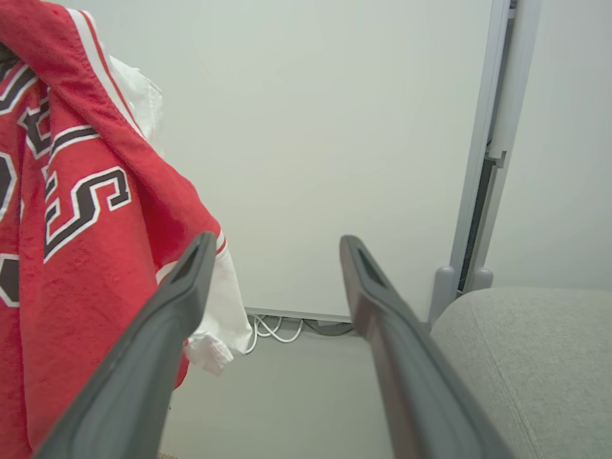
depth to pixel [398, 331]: 2.9 inches
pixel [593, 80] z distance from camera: 22.6 inches
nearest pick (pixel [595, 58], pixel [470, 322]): Pixel [470, 322]
